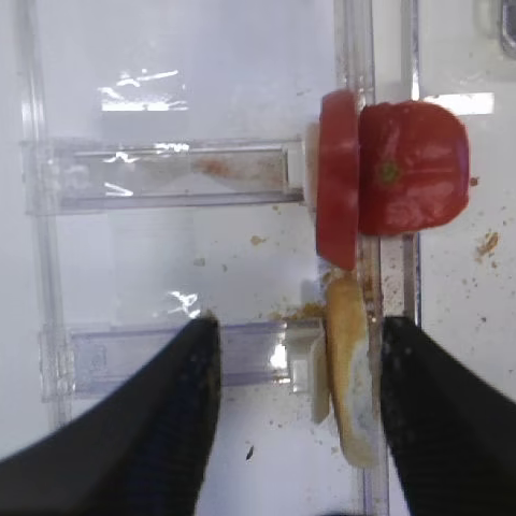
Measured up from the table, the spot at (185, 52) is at 0.0 inches.
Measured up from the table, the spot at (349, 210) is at 2.7 inches.
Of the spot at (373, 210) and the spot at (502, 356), the spot at (373, 210) is higher.
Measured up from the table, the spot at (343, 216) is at 2.6 inches.
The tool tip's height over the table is 6.7 inches.
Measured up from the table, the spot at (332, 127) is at 2.6 inches.
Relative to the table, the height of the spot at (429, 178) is 2.0 inches.
